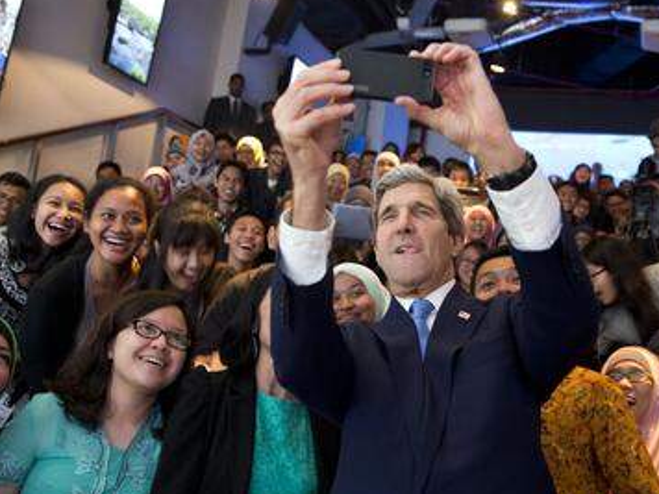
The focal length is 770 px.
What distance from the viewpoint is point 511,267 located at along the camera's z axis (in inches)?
102

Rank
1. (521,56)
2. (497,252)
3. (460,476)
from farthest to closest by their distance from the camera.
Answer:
(521,56) → (497,252) → (460,476)

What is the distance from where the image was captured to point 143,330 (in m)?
2.18

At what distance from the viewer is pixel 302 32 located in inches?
462

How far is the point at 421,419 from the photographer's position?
1318 millimetres

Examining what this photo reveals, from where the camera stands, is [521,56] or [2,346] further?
[521,56]

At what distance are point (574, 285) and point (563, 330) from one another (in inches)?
2.9

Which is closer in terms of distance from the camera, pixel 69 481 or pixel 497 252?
pixel 69 481

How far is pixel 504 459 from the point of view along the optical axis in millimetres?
1259

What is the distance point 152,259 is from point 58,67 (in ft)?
17.3

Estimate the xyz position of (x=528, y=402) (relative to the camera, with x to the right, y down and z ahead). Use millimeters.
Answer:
(346, 271, 1320)

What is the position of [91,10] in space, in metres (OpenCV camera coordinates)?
(-2.43, -2.44, 8.22)

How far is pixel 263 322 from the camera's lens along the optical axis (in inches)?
86.0

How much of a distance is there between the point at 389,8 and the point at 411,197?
33.1 feet

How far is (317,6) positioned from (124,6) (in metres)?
3.46

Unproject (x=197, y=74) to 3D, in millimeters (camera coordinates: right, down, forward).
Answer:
(-1666, -2192, 10019)

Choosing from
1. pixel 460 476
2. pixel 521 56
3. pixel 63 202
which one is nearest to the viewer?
pixel 460 476

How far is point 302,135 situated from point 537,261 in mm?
431

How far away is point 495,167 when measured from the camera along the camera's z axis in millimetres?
1215

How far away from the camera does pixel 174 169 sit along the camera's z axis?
23.6ft

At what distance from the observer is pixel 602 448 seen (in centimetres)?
180

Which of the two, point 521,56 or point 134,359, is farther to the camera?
point 521,56

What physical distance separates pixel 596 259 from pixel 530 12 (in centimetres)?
679
